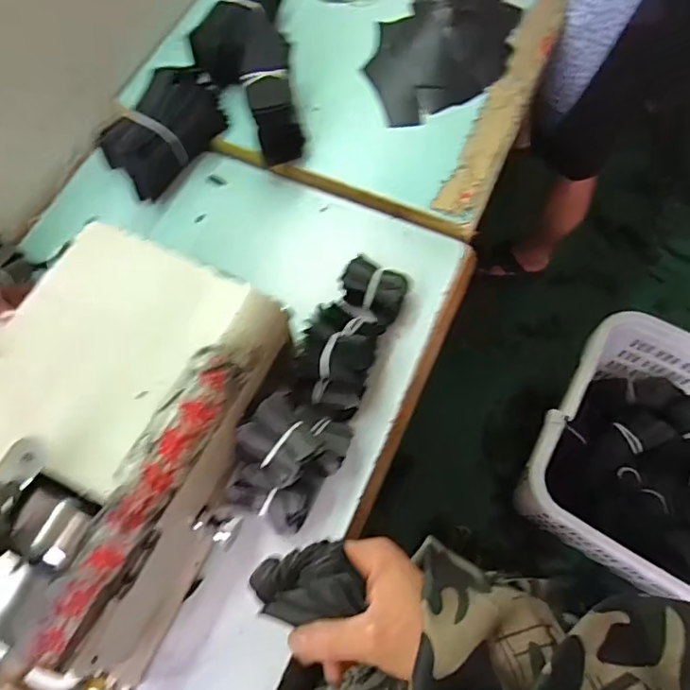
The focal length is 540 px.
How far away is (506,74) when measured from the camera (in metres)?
0.757

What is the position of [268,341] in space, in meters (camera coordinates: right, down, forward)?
(-0.073, -0.003, 0.514)

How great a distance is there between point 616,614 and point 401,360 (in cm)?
34.2

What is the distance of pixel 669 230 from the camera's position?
5.219ft

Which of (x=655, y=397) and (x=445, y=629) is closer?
(x=445, y=629)

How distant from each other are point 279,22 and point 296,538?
72.1 centimetres

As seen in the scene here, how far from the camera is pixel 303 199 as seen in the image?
2.335ft

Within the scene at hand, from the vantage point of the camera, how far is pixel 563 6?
78.4cm

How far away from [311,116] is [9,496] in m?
0.582

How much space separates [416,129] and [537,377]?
0.998 m

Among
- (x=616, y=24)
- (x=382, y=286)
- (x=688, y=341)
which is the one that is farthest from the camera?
(x=688, y=341)

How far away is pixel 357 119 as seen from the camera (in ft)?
2.432

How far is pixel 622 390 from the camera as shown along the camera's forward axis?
4.044 feet

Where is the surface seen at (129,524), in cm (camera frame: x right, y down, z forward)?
(-17.2, 14.3, 42.7)

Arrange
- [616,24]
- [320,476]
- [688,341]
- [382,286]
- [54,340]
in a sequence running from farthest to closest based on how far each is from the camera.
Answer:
[688,341], [616,24], [382,286], [320,476], [54,340]

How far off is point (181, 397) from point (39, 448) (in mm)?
122

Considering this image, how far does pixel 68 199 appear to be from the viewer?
71.6cm

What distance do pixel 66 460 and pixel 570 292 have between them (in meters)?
1.320

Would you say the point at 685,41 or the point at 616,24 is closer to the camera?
the point at 616,24

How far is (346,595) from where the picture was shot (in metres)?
0.316

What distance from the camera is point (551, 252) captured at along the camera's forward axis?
138.3 centimetres

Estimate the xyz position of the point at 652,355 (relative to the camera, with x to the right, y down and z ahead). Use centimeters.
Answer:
(66.2, 2.3, 115.5)

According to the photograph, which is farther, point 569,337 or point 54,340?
point 569,337
